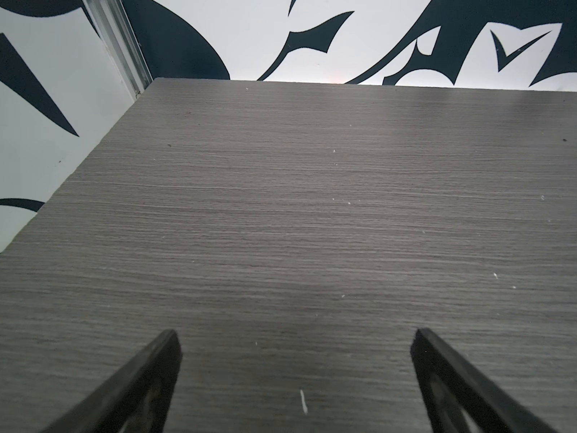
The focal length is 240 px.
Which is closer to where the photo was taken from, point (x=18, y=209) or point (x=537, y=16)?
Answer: point (x=18, y=209)
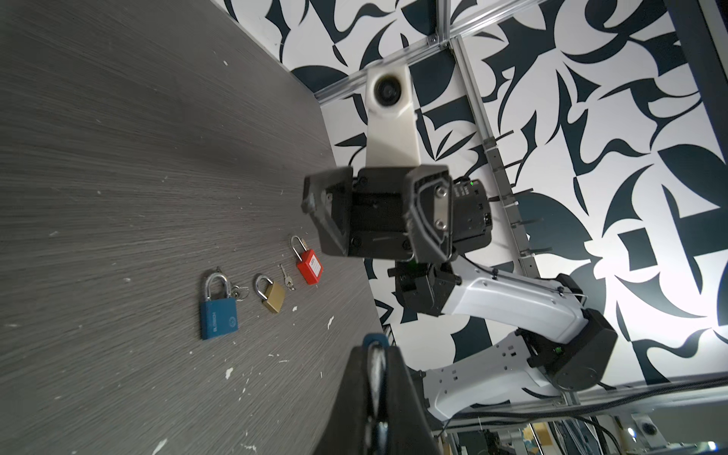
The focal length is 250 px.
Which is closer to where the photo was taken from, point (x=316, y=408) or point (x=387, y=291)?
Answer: point (x=316, y=408)
